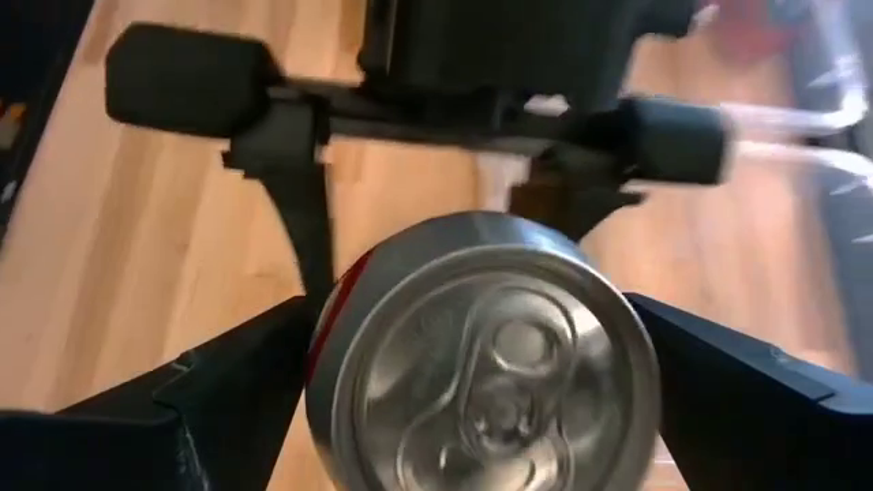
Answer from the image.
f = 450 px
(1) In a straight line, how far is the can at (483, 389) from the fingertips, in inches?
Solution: About 1 inch from the can at (483, 389).
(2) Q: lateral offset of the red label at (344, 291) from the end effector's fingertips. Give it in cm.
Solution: I'd say 3 centimeters left.
